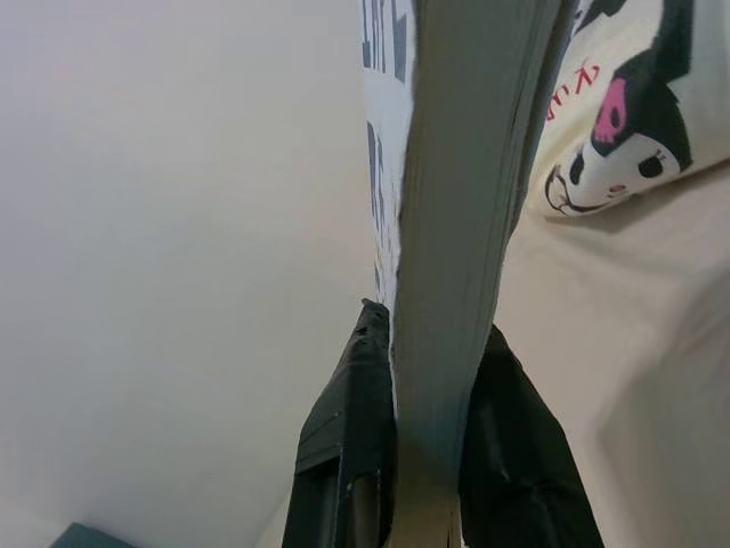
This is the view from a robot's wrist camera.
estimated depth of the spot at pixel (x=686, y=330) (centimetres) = 26.3
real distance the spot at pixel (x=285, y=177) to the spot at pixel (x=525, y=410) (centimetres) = 83.0
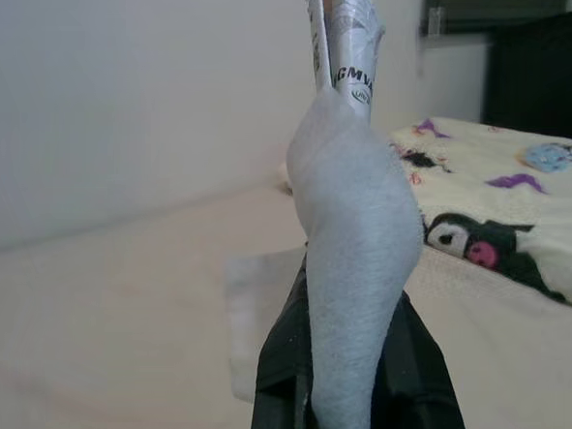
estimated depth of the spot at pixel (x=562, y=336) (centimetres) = 42.5
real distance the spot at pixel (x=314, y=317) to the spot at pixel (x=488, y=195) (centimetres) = 73.5
